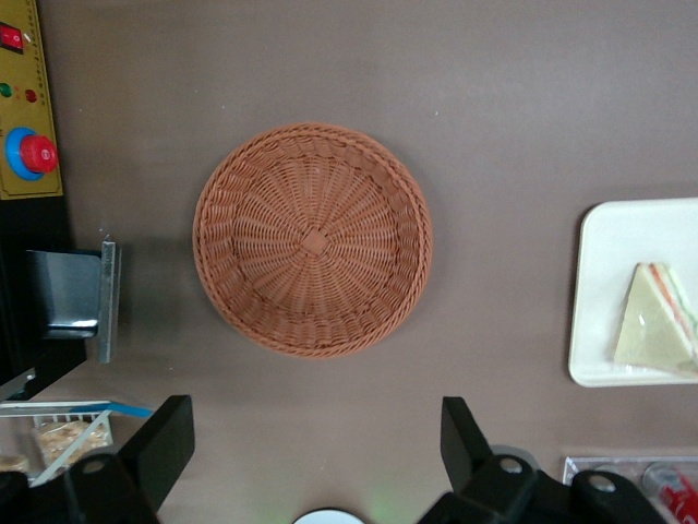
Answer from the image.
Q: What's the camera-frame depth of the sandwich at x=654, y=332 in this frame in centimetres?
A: 59.1
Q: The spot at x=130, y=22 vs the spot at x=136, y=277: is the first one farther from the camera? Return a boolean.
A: false
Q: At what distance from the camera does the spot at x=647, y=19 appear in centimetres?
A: 49.7
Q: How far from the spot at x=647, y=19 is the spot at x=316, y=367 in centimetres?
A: 60.5
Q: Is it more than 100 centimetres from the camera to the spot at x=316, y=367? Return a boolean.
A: false
